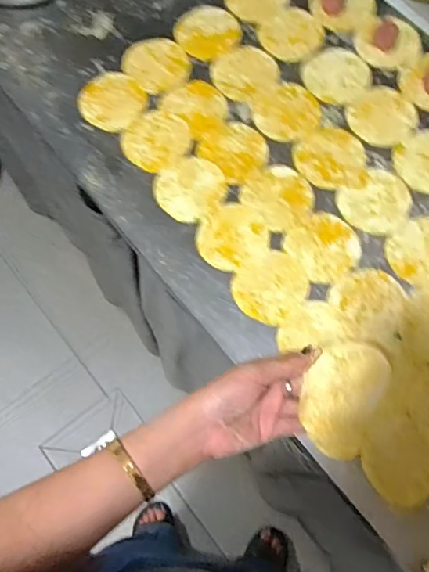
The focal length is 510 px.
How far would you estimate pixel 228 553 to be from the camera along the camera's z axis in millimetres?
1193

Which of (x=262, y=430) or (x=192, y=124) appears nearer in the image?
(x=262, y=430)

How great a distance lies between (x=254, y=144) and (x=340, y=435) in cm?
36.1

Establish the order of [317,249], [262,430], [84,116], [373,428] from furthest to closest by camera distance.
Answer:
[84,116]
[317,249]
[373,428]
[262,430]

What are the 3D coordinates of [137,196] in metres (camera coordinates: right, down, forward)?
(-0.093, -0.107, 0.624)

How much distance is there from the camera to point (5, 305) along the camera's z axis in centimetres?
142.7

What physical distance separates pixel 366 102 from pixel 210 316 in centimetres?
34.4

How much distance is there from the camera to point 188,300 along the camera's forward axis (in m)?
0.58

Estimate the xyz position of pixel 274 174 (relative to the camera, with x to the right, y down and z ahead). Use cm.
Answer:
(7.1, -13.4, 63.2)

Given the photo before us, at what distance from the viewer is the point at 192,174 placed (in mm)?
635

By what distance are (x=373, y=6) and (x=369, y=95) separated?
0.15m

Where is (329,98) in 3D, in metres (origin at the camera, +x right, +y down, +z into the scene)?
(0.145, -0.236, 0.673)

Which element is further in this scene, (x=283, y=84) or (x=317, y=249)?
(x=283, y=84)

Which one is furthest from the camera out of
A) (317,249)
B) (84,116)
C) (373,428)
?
(84,116)

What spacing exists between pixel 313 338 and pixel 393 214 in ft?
0.59

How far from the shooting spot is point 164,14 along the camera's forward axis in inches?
28.13

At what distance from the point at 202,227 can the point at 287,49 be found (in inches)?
11.18

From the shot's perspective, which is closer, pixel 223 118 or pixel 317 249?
pixel 317 249

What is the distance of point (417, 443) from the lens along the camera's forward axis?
0.52 meters

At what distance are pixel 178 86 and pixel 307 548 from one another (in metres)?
1.04

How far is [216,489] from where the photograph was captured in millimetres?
1258

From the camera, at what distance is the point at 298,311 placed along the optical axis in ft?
1.87

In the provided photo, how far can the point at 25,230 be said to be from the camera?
1.45 meters
